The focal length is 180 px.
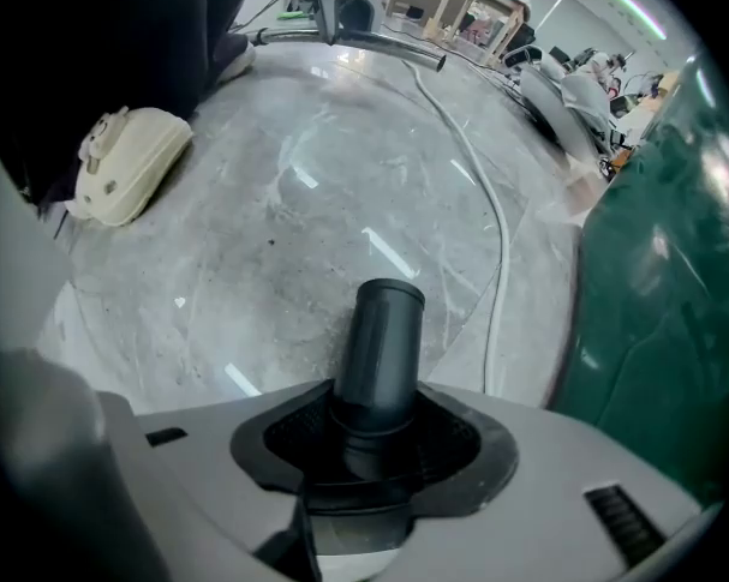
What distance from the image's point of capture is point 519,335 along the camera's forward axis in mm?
138

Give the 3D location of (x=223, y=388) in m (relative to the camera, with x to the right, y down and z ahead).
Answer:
(-0.097, 0.067, 0.099)

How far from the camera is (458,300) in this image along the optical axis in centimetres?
13.5

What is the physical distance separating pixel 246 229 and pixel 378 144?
5.87 inches

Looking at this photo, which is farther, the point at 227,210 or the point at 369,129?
the point at 369,129

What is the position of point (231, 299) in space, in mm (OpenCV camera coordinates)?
(-93, 6, 111)

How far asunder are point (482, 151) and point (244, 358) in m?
0.346

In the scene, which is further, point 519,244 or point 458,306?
point 519,244

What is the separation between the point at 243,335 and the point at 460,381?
161 millimetres

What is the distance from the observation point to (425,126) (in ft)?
0.572

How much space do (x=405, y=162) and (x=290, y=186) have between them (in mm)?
111

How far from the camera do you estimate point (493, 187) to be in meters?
0.171

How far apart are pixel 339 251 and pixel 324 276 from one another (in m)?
0.021

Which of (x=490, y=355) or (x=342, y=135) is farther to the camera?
(x=342, y=135)

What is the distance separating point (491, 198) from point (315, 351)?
0.231 meters

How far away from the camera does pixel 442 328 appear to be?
0.421ft

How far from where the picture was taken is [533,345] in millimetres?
139

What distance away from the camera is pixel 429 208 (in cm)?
14.7

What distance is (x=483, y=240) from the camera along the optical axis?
15.1cm

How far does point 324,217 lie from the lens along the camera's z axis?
0.131 meters

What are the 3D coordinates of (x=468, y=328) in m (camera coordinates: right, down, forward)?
(0.083, 0.030, 0.131)
